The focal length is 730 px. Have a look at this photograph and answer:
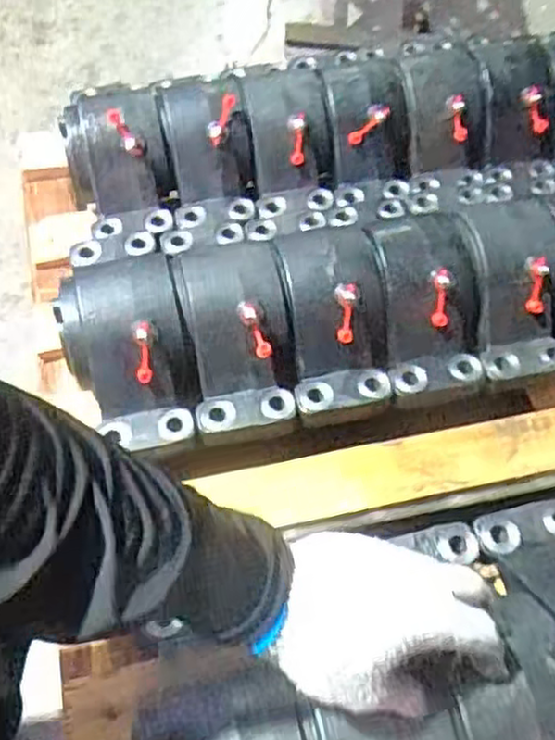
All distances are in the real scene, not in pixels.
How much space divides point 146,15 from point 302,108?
25.49 inches

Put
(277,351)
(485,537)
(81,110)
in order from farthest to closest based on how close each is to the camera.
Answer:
1. (81,110)
2. (277,351)
3. (485,537)

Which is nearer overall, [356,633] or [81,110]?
[356,633]

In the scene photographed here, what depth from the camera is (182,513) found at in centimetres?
31.9

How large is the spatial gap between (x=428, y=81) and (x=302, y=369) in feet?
1.142

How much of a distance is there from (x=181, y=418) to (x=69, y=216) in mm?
297

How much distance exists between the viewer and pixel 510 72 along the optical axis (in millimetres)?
743

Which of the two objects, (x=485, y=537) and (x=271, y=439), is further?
(x=271, y=439)

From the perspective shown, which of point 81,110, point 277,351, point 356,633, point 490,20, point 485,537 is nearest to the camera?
point 356,633

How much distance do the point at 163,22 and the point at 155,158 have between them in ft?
2.145

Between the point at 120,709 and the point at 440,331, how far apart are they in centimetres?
38.2

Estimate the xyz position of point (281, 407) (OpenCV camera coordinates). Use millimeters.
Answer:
(3, 30, 602)

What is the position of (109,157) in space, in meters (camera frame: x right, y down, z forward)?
(-0.165, -0.208, 0.703)

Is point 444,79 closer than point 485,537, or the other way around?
point 485,537

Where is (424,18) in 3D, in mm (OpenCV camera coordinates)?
(231, -553, 1132)

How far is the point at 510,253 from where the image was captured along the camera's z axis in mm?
628

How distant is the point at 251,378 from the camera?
0.603 metres

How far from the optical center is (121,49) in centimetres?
121.8

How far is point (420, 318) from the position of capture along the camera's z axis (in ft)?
2.011

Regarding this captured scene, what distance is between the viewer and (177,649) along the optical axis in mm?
502

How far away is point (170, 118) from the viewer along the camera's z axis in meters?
0.710

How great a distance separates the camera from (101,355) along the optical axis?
0.576 metres

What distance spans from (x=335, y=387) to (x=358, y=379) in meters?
0.020
